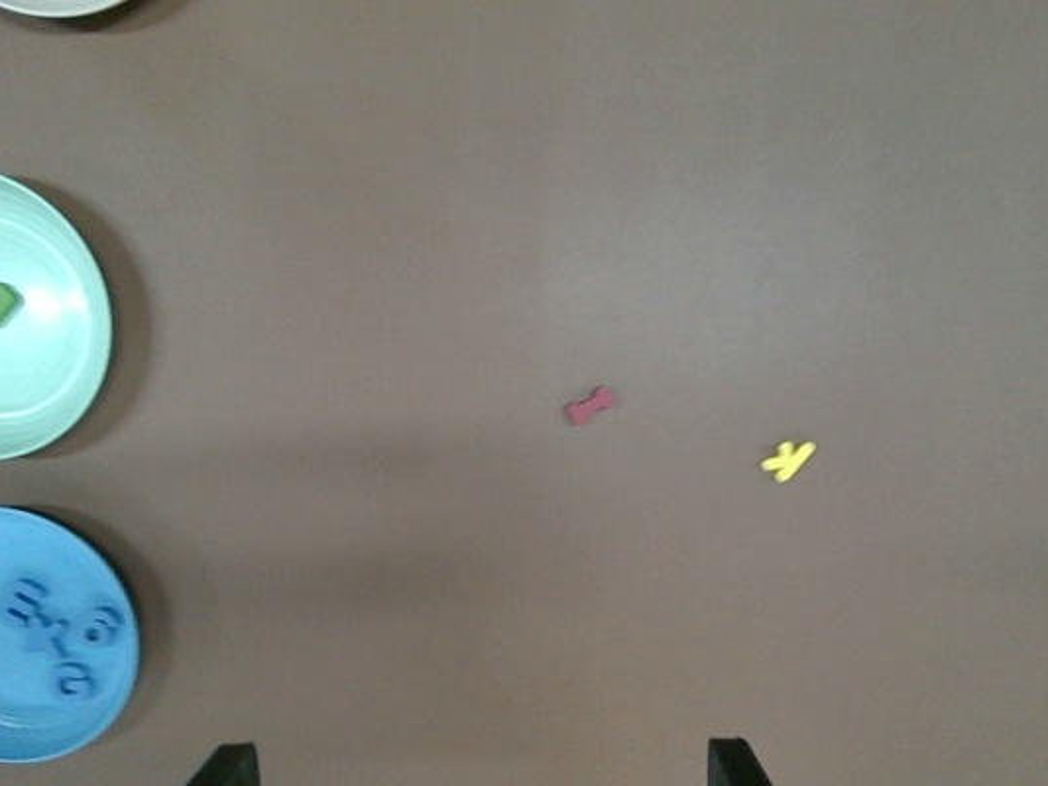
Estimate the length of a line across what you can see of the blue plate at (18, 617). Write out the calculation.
Physical size ≈ 19.1 cm
Opposite edges: (21, 511), (21, 761)
Apparent size = 761 - 511 = 250 px
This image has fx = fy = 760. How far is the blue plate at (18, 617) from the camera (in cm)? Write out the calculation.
Depth = focal length × physical size / apparent size = 760 × 19.1 / 250 = 58.1 cm
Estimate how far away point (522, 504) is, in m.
0.560
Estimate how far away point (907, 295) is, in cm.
53.3
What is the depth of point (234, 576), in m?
0.571
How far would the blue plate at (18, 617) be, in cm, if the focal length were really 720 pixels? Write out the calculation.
Depth = focal length × physical size / apparent size = 720 × 19.1 / 250 = 55.0 cm
